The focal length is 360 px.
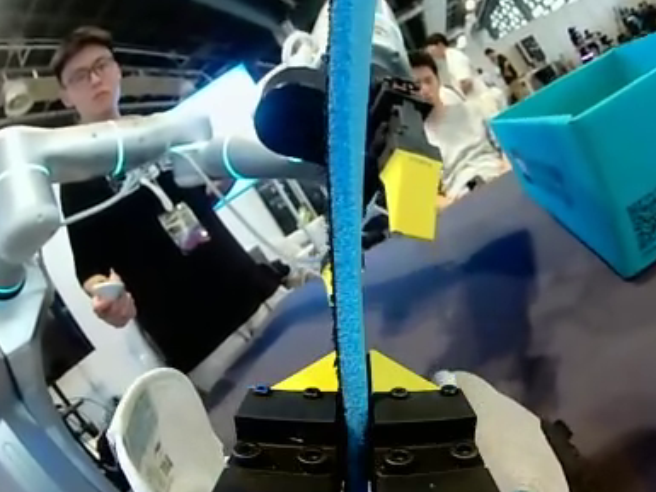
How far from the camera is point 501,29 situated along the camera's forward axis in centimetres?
627.8

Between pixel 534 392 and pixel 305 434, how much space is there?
20.0cm

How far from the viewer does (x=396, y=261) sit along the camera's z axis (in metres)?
0.679

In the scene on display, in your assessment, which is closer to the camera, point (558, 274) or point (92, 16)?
point (558, 274)

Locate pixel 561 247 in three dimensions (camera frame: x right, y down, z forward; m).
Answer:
(0.252, 0.006, 0.330)

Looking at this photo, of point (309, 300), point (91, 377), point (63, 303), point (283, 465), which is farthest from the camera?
point (91, 377)

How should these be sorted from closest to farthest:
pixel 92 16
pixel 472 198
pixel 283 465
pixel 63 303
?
pixel 283 465, pixel 472 198, pixel 63 303, pixel 92 16

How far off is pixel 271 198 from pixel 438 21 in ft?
18.988

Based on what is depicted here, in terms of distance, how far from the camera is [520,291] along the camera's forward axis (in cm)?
31.9

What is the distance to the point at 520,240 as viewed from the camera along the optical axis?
0.414 meters

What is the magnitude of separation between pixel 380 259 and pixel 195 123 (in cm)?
47.8

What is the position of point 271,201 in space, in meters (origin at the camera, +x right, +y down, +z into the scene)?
(-0.817, -0.633, 5.128)

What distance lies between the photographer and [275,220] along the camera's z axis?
202.48 inches

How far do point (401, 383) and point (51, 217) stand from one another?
0.544 metres

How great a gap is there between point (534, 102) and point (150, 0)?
5951 mm

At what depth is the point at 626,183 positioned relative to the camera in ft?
0.620

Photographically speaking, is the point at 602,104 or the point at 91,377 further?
the point at 91,377

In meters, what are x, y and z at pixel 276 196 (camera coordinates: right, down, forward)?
(-0.741, -0.705, 5.111)

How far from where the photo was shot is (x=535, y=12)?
5.572m

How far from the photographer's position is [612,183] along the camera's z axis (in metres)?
0.193

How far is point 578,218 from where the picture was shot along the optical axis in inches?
11.23

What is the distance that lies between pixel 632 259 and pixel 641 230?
2.4 cm

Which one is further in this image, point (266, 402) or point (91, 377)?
point (91, 377)
